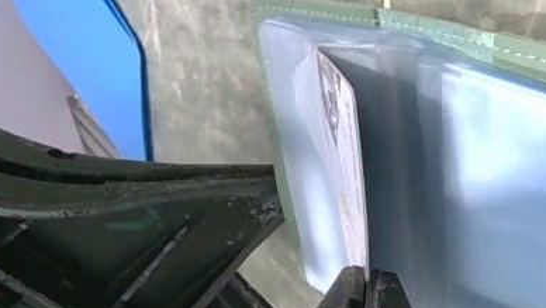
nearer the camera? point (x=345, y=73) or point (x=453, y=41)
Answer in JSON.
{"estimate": "point (x=453, y=41)"}
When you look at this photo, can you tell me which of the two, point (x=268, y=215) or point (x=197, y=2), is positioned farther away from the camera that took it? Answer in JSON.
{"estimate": "point (x=197, y=2)"}
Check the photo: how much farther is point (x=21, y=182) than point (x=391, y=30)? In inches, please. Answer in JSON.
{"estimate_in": 2.2}
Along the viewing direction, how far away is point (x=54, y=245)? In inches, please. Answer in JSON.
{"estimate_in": 8.0}
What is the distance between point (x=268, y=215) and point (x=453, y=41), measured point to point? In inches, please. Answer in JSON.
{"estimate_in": 4.4}
